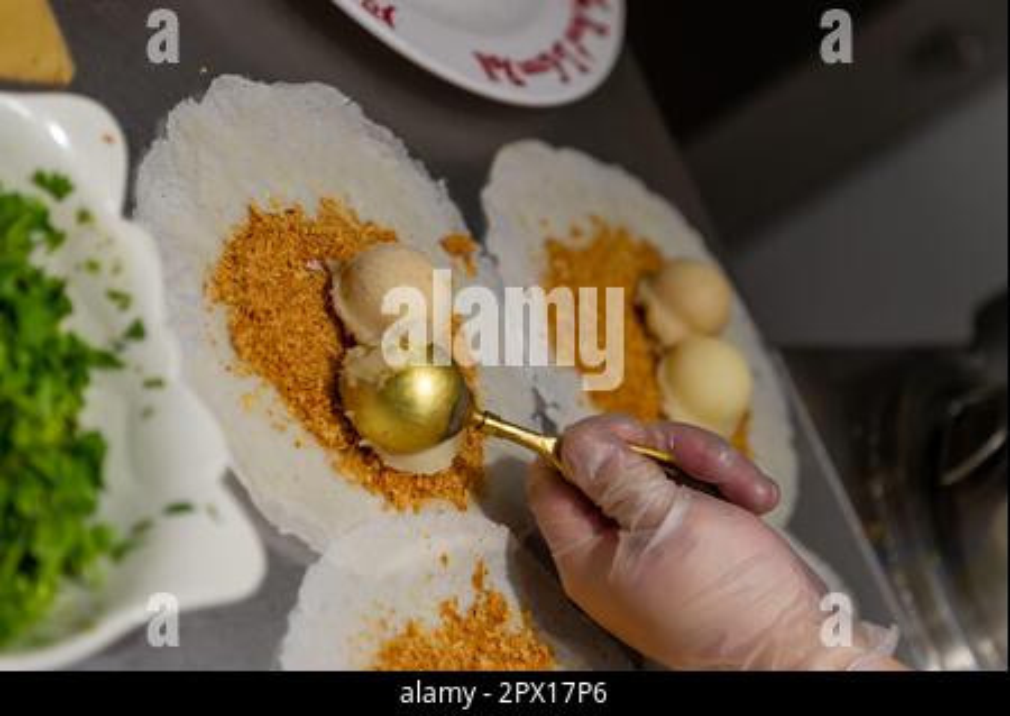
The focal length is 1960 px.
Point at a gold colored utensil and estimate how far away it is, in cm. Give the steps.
Location: (447, 414)
Opposite edges: (340, 387), (717, 490)
Size in the image = sqrt((717 - 340)^2 + (490 - 387)^2) = 391 px
Physical size: about 15.6 cm
Depth = focal length * physical size / size in the image = 1960 * 15.6 / 391 = 78.2 cm
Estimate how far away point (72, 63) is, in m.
0.79
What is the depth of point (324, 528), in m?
0.77
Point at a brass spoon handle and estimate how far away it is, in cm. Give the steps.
Location: (555, 452)
Opposite edges: (474, 425), (721, 497)
Size in the image = sqrt((721 - 474)^2 + (497 - 425)^2) = 257 px
Physical size: about 10.6 cm
Depth = focal length * physical size / size in the image = 1960 * 10.6 / 257 = 80.8 cm
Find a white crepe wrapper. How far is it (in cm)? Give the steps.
Location: (268, 176)
Opposite edges: (232, 77), (366, 517)
Size in the image = sqrt((366 - 232)^2 + (517 - 77)^2) = 460 px
Physical size: about 18.9 cm
Depth = focal length * physical size / size in the image = 1960 * 18.9 / 460 = 80.5 cm
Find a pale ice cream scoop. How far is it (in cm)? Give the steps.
Location: (375, 286)
Opposite edges: (342, 319), (420, 252)
Size in the image = sqrt((420 - 342)^2 + (319 - 252)^2) = 103 px
Physical size: about 4.2 cm
Depth = focal length * physical size / size in the image = 1960 * 4.2 / 103 = 79.9 cm
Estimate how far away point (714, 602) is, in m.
0.76
